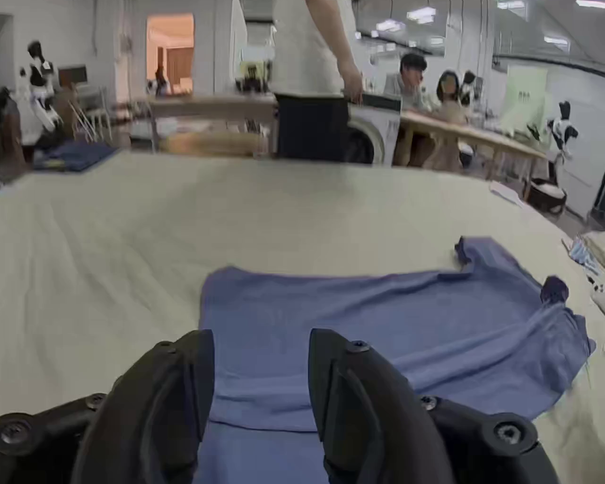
> At what distance from the camera does the point at [272, 368] appear? Answer in mm. Just the number.
273
> 200 mm: is the point at [255, 317] farther than that from the camera?
Yes.
> is the point at [191, 297] nearer to camera compared to the point at [316, 56]
Yes.
